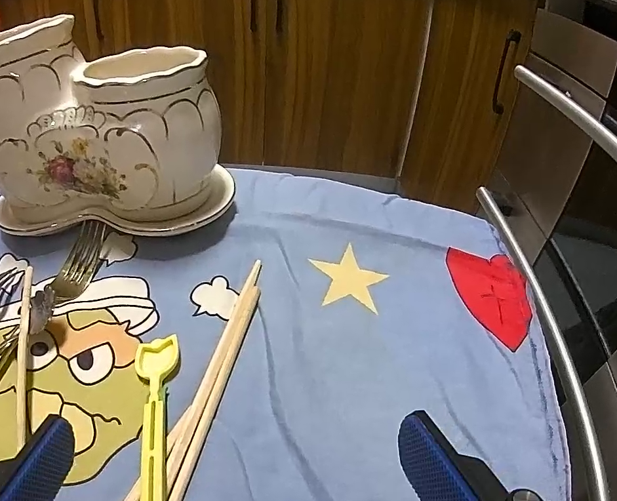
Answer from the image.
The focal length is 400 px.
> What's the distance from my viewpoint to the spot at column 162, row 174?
21.8 centimeters
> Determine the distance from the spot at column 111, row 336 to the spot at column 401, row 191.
107.4 centimeters
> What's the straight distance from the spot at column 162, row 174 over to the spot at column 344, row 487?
19.0 centimeters
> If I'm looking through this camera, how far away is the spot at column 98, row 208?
24.8 centimeters
